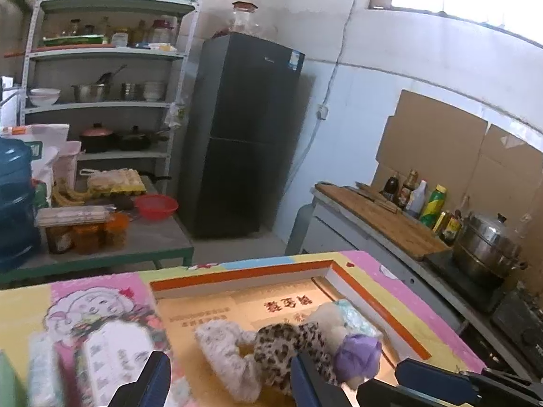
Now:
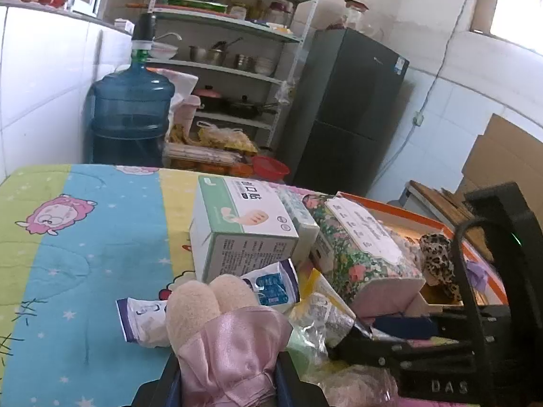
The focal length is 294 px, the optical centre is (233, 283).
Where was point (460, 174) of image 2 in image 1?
[375, 162]
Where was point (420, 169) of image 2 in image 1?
[331, 165]
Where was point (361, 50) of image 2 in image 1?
[250, 52]
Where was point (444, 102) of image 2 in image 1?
[347, 89]
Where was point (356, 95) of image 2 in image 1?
[250, 102]
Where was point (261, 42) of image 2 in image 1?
[147, 65]
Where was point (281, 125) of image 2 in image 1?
[178, 149]
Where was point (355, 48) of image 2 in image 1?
[243, 52]
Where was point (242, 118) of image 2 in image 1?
[135, 151]
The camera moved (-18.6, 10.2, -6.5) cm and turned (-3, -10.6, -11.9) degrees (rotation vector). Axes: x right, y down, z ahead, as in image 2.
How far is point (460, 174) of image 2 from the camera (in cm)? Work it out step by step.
Same point in image 1: (375, 162)
Lens distortion: too large to triangulate
Depth ≈ 132.0 cm
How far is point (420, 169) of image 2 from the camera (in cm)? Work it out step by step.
Same point in image 1: (331, 165)
Lens distortion: too large to triangulate
Depth ≈ 164.1 cm
